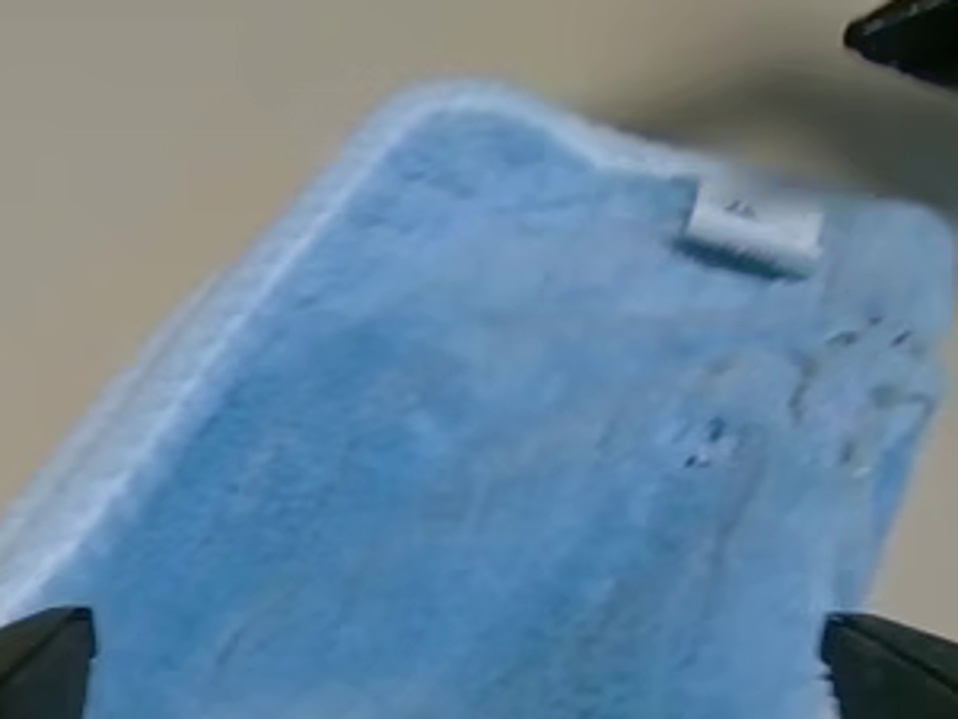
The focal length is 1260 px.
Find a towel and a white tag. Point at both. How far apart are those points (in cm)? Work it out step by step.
Towel: at (463, 532), depth ≈ 19.8 cm
White tag: at (746, 217), depth ≈ 23.3 cm
Difference in the image plane ≈ 8.1 cm
Depth difference = 23.3 - 19.8 = 3.5 cm
Total distance = √(difference in the image plane² + depth difference²) = √(8.1² + 3.5²) = 8.8 cm
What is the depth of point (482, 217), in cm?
24.0
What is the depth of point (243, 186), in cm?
25.7
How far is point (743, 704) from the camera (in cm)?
18.1
